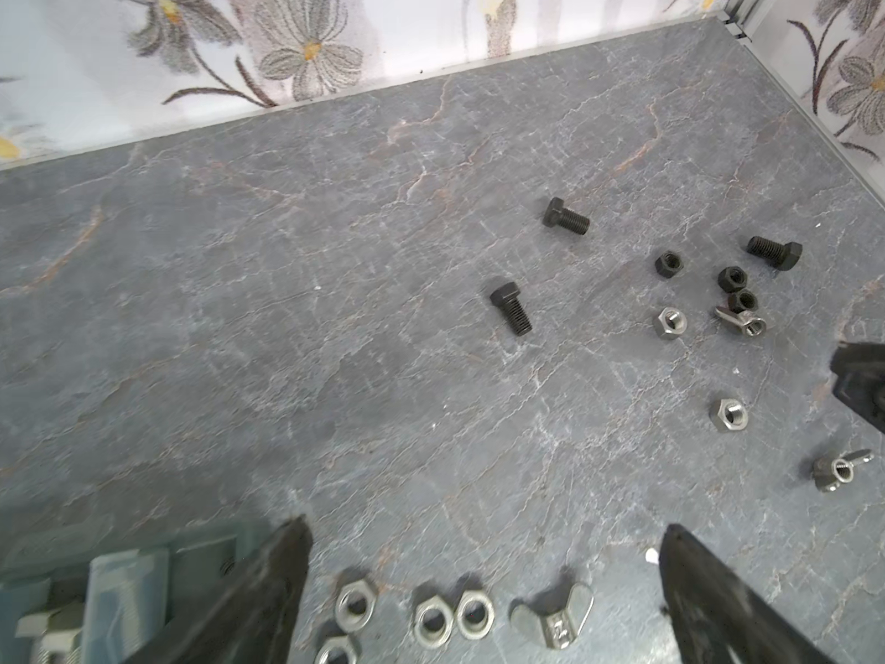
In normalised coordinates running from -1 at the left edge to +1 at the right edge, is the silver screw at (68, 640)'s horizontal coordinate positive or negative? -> Negative.
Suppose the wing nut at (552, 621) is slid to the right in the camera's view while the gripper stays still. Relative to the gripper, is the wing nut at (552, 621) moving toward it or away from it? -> Away from it.
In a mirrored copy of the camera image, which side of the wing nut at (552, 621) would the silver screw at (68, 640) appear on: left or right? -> Right.
